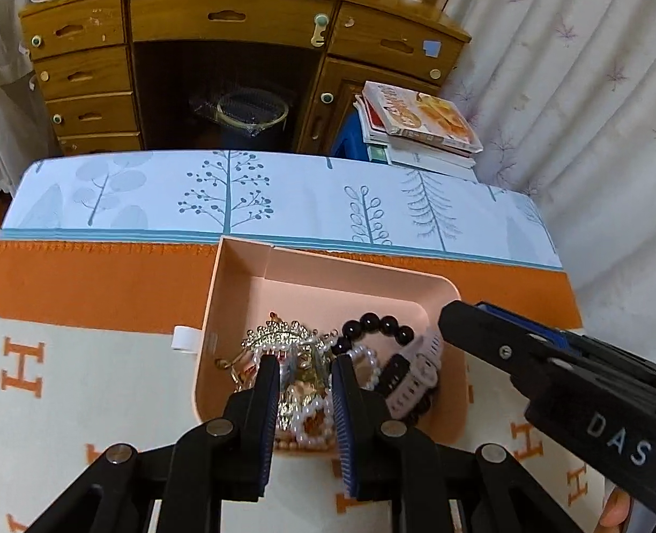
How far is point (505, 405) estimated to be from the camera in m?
0.254

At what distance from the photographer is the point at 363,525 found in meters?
0.180

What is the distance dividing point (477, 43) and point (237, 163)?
2.566ft

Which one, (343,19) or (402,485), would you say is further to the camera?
(343,19)

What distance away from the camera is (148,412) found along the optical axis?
0.598ft

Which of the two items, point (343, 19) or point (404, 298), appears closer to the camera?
point (404, 298)

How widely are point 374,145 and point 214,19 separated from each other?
0.486 m

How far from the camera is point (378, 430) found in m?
0.076

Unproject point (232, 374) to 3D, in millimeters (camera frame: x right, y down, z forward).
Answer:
(-61, 70, 200)

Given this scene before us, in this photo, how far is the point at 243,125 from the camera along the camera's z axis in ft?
3.063

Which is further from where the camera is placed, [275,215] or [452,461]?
[275,215]

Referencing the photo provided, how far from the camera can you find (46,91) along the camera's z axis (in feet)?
1.952

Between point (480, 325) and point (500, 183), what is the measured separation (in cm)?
66.8

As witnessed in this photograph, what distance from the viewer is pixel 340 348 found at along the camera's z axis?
0.734 feet

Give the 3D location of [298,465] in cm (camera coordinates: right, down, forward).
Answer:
(-1.7, 13.4, 19.3)

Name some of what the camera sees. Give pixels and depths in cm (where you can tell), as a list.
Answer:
- blanket (88, 283): 20.9 cm
- pink tray (216, 304): 19.6 cm
- pale watch (419, 364): 19.0 cm
- black bead bracelet (379, 324)
- tree-print cloth (248, 198): 28.7 cm

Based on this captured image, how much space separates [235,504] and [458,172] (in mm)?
701

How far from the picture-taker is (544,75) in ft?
1.670
